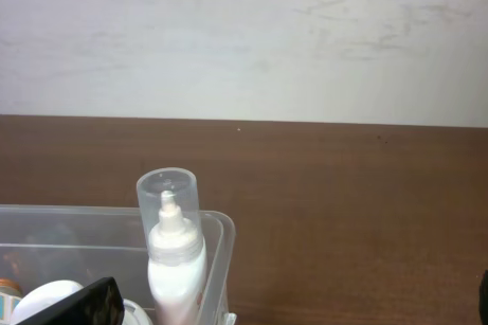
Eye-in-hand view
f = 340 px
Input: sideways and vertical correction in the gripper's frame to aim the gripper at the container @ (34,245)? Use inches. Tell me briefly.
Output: You'd move 7.4 in to the left and 3.3 in down.
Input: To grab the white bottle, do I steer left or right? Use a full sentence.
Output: In the photo, the white bottle is found to the left of the gripper.
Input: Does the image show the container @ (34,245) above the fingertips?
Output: Yes.
